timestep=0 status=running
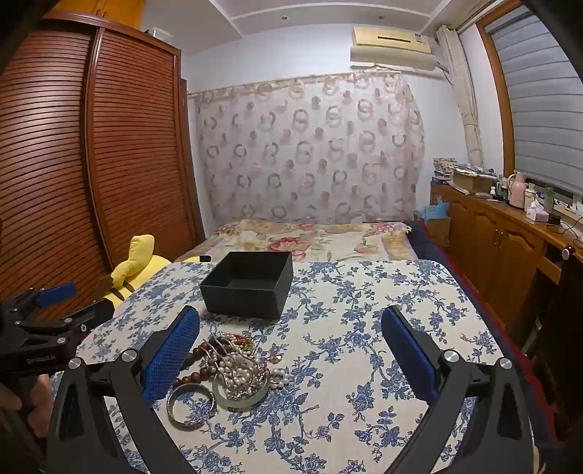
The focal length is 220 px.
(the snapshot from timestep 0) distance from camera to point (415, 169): 1.89 meters
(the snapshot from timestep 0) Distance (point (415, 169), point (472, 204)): 0.80 meters
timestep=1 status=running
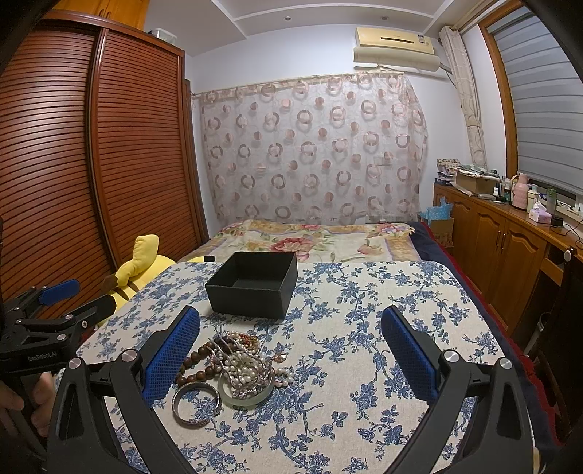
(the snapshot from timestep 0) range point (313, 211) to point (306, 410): 2.14 meters
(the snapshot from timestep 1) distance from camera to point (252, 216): 2.39 meters
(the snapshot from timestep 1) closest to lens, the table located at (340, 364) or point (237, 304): the table located at (340, 364)
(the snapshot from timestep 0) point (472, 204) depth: 1.23 meters
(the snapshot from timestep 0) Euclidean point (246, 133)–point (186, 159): 0.94 meters
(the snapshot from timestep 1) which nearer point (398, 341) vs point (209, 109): point (398, 341)
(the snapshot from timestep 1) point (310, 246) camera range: 1.29 meters
